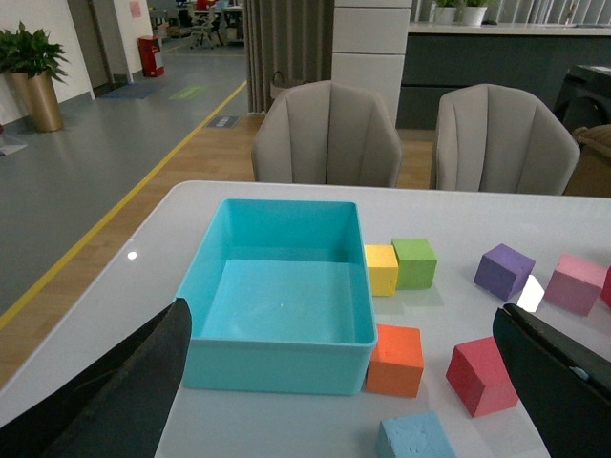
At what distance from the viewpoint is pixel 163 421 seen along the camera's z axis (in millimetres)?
87

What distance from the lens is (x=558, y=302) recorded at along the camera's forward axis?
59.1 centimetres

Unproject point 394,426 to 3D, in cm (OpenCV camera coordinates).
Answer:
(8.6, 18.3, 36.1)

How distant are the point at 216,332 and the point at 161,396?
473mm

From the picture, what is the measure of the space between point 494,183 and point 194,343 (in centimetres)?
97.7

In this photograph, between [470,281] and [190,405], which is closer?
[190,405]

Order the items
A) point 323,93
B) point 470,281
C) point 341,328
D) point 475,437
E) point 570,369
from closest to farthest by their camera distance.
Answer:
point 570,369 < point 475,437 < point 341,328 < point 470,281 < point 323,93

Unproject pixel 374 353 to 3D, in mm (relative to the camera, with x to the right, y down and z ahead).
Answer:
(79, 136, 433)

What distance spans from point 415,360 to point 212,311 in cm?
30.2

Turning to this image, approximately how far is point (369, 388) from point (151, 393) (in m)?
0.415

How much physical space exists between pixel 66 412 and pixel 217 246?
56.4 centimetres

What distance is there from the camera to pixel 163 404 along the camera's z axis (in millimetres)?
86

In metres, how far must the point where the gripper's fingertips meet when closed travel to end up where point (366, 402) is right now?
0.394

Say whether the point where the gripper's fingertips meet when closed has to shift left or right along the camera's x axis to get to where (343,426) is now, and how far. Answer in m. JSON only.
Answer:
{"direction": "right", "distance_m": 0.034}

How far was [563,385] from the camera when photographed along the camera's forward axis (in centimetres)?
7.7

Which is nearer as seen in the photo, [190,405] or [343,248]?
[190,405]

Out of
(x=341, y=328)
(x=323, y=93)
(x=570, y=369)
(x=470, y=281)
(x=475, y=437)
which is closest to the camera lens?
(x=570, y=369)

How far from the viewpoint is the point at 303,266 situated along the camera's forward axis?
66.7 centimetres

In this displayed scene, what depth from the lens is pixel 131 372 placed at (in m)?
0.072

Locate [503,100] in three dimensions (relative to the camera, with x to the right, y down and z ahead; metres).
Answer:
(0.541, -0.364, 1.029)

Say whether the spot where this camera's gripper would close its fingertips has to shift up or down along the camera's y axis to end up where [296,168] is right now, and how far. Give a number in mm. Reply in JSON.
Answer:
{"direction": "up", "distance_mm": 210}

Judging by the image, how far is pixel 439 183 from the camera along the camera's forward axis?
105.5 centimetres

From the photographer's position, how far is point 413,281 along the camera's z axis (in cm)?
60.8

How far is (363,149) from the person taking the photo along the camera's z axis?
104.9 cm

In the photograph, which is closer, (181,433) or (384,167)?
(181,433)

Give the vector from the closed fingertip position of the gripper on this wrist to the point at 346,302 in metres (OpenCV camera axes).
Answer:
(0.055, 0.085, 0.488)

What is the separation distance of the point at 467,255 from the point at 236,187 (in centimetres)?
56.3
